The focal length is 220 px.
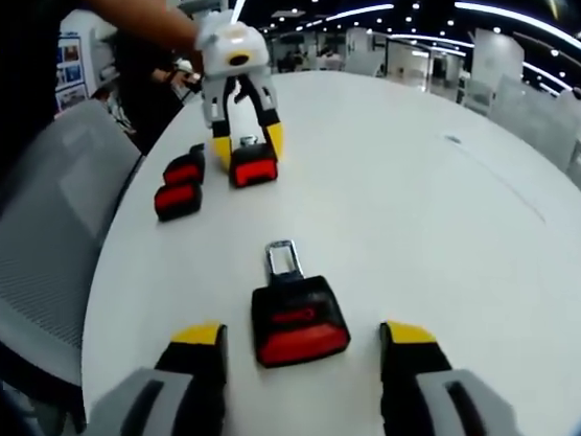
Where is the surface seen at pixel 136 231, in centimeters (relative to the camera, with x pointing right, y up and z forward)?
(-17.4, -1.3, 20.6)

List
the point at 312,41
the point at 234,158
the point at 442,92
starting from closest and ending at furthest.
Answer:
the point at 234,158 → the point at 442,92 → the point at 312,41

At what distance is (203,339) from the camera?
0.086 meters

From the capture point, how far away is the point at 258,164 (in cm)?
22.9

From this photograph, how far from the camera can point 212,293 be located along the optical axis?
147 millimetres

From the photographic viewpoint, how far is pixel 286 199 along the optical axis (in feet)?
0.733

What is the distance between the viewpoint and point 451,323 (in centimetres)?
11.0

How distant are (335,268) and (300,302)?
5.9 cm

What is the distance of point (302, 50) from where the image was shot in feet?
14.546

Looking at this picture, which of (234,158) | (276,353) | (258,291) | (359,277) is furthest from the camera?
(234,158)

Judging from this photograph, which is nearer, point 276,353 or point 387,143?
point 276,353

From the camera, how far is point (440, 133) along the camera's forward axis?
374 millimetres

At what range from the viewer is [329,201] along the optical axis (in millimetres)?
217

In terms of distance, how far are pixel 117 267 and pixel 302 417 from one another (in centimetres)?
20.9

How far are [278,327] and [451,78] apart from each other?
6.149 metres

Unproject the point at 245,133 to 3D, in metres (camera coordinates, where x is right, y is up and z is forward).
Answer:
(-0.086, 0.160, 0.390)

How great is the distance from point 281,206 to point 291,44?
20.255 feet

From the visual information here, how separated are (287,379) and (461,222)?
0.218 m

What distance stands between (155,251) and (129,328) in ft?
0.264

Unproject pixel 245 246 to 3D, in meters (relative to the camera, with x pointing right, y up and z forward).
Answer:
(-0.038, -0.023, 0.180)

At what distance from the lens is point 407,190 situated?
0.224 meters

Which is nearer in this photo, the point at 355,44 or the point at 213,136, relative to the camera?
the point at 213,136

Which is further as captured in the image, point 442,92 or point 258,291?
point 442,92
